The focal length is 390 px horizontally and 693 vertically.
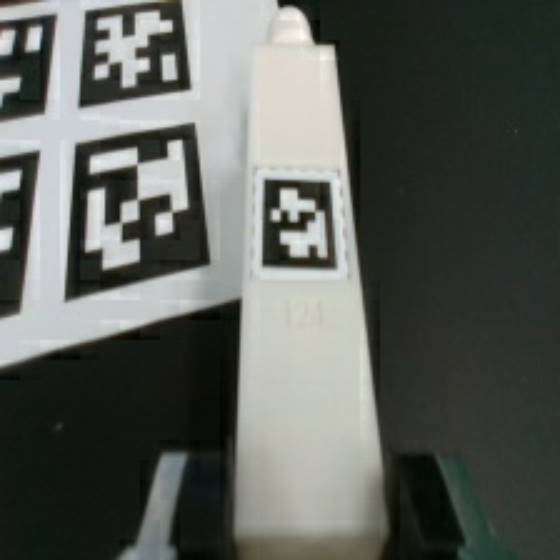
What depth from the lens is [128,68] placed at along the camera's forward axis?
185mm

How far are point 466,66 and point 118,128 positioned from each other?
0.550 feet

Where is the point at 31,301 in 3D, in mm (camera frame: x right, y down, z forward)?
(-84, 5, 132)

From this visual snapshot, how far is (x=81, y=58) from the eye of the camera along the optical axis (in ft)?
0.610

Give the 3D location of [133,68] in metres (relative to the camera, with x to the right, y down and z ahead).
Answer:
(-0.070, -0.054, 0.185)

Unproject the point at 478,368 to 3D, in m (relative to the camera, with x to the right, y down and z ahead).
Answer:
(0.064, 0.017, 0.131)

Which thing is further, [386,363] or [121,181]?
[121,181]

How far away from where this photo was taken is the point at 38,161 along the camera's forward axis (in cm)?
15.8

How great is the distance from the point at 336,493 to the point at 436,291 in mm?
79

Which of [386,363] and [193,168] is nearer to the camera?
[386,363]

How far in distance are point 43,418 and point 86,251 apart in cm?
3.8

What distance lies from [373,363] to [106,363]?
8.5 cm

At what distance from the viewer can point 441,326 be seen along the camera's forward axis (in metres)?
0.136

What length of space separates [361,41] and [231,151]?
0.083 m

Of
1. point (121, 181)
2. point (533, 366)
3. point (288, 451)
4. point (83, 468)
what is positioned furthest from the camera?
point (121, 181)

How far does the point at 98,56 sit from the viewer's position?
187 millimetres

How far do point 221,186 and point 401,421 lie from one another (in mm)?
84

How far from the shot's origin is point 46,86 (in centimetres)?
17.7

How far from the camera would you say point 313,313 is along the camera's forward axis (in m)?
0.098

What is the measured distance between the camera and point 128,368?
124 mm

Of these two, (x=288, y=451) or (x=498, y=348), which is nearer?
(x=288, y=451)

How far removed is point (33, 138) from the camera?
6.42 inches

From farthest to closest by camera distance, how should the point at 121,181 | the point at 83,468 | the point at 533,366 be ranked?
the point at 121,181
the point at 533,366
the point at 83,468
